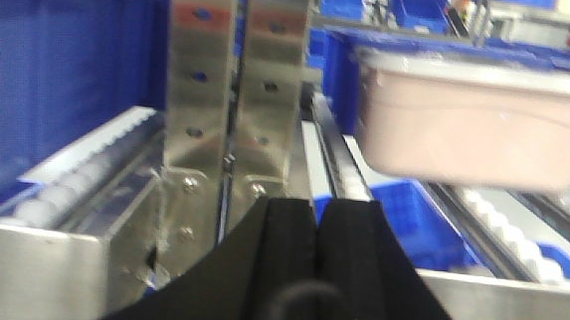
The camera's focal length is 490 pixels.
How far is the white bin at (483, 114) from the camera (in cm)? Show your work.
Real span ≈ 15.3 cm
Endpoints: (475, 184), (490, 64)
Span in pixels = √((490 - 475)² + (184 - 64)²) = 121 px
Depth = focal length · real span / span in pixels = 490 · 15.3 / 121 = 62.0 cm
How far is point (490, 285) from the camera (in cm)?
33.5
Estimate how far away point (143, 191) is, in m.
0.376
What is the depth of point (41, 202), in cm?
39.0
